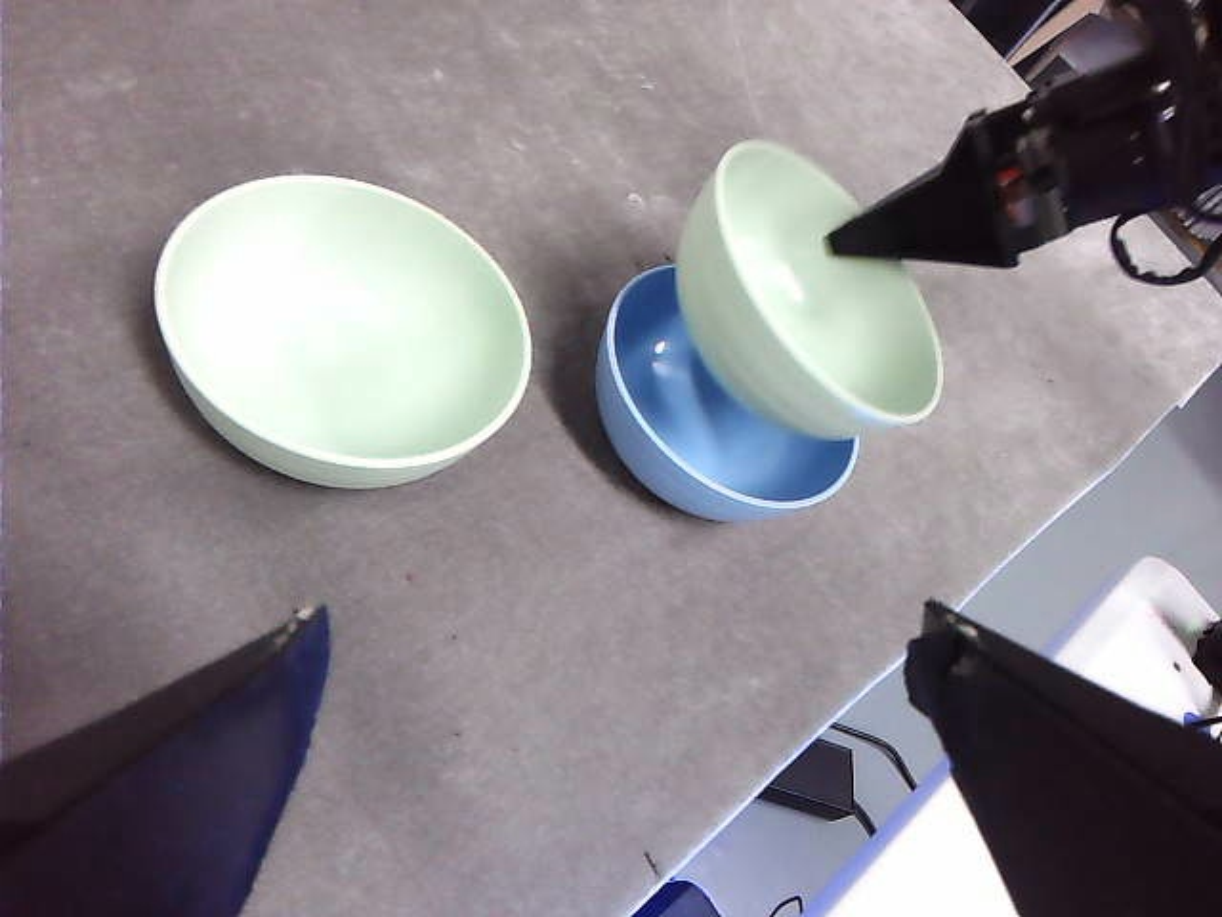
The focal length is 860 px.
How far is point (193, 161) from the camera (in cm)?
40.5
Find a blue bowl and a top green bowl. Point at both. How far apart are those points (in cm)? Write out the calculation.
Blue bowl: at (707, 453), depth ≈ 44.1 cm
Top green bowl: at (821, 339), depth ≈ 43.9 cm
Difference across the image ≈ 8.2 cm
Depth difference = 44.1 - 43.9 = 0.2 cm
Distance = sqrt(difference across the image^2 + depth difference^2) = sqrt(8.2^2 + 0.2^2) = 8.2 cm
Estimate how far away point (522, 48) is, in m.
0.564
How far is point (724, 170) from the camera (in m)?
0.379
